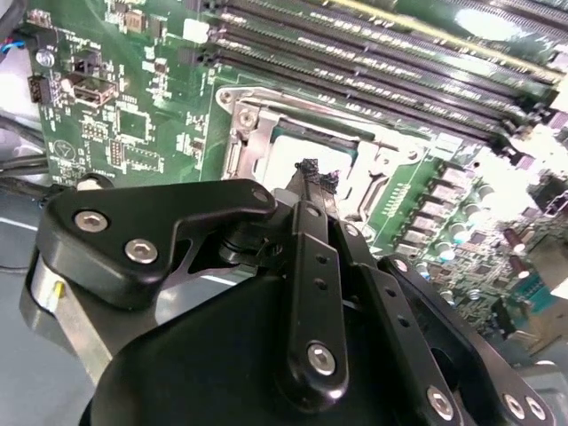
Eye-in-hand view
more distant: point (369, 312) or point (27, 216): point (27, 216)
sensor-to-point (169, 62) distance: 16.0 centimetres
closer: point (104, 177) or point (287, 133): point (287, 133)
